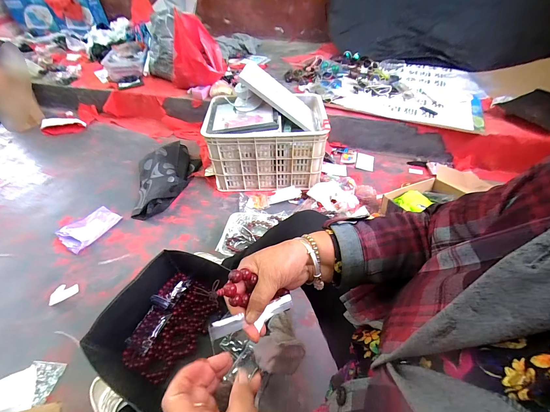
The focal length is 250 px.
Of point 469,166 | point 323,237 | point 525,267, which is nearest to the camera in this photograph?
point 525,267

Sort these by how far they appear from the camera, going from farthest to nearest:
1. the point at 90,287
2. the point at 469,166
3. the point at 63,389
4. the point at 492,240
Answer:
the point at 469,166
the point at 90,287
the point at 63,389
the point at 492,240

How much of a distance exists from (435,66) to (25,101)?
2662 millimetres

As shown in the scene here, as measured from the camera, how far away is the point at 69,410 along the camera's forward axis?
2.052 ft

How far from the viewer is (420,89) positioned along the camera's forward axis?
4.695 ft

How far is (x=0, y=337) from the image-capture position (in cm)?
75.6

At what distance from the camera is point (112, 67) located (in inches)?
68.07

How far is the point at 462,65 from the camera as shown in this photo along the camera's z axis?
162.2 centimetres

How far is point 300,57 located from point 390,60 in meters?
0.61

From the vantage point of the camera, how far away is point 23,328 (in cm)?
77.3

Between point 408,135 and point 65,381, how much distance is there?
1.59 meters

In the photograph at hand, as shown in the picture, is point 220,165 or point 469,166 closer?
point 220,165

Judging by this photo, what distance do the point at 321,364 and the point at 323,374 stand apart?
2.3 centimetres

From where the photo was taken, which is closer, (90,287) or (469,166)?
(90,287)

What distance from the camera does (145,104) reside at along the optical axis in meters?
1.59

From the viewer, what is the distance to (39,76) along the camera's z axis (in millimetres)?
1842

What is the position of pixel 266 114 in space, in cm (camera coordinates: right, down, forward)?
(-3.5, -37.3, 101.3)

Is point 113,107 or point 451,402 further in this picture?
point 113,107

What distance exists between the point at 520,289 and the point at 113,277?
1036 millimetres

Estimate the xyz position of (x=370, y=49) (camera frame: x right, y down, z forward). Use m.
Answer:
(0.662, -1.081, 1.719)

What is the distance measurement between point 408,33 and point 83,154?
218.1cm

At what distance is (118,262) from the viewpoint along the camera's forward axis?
91.1cm

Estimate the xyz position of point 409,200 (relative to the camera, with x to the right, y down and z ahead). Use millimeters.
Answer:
(517, -21, 958)
